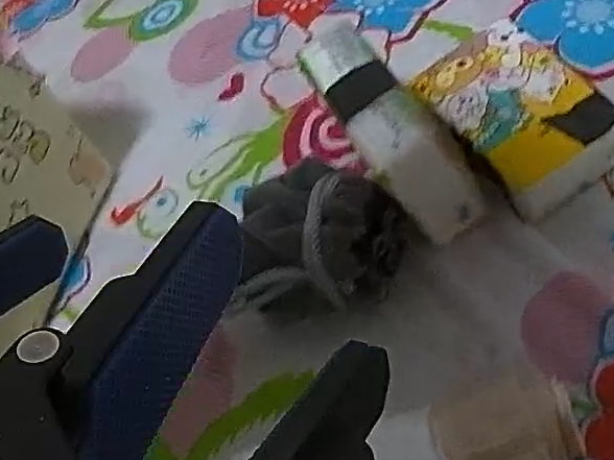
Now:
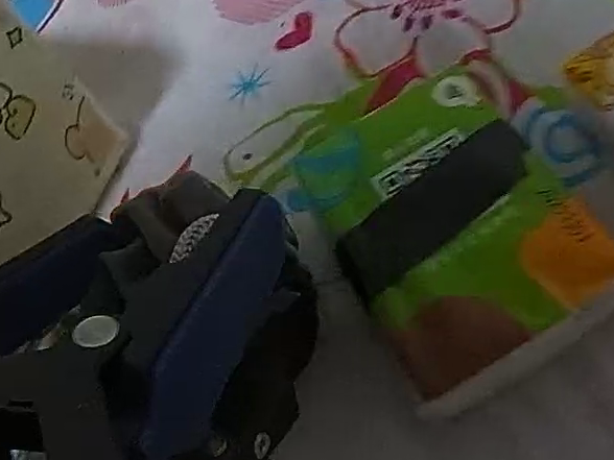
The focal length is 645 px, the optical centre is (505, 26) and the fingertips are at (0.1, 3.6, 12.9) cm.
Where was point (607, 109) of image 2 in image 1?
[436, 105]
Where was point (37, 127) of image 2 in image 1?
[51, 156]
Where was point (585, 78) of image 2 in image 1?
[423, 88]
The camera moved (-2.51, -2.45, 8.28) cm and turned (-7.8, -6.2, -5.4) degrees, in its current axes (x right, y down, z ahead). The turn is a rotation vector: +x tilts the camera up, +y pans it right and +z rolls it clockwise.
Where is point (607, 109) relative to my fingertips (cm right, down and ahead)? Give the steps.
Same point in image 1: (436, 105)
Lens distortion: small
With the camera's turn undone = (436, 105) rotated by (7.8, 6.2, 5.4) degrees = (503, 13)
Disparity in x = 503 - 607 = -104 px
Pixels from centre = 503 - 505 = -2 px
Depth = (focal length * move right - pixels from centre * move ahead) / disparity = (645 * (-2.51) - (-2) * 8.28) / (-104) = (-1618.95 - (-16.56)) / (-104) = -1602.39 / (-104) = 15.4 cm
Right of the camera = (x - centre x) * depth / focal length = (607 - 505) * 15.4 / 645 = 2.4 cm
Down from the camera = (y - centre y) * depth / focal length = (109 - 26) * 15.4 / 645 = 2.0 cm
Offset = (right, down, depth) - fingertips = (2.4, 2.0, 15.4) - (0.1, 3.6, 12.9) = (2.3, -1.6, 2.5) cm
Between the fingers? no
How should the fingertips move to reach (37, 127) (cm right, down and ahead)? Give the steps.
Same point in image 1: (51, 156)
Lens distortion: too large to triangulate
Depth ≈ 15.4 cm
Right of the camera ≈ -14.1 cm
Down from the camera ≈ 3.0 cm
Offset = (right, down, depth) - fingertips = (-14.1, 3.0, 15.4) - (0.1, 3.6, 12.9) = (-14.2, -0.6, 2.5) cm
Between the fingers? no
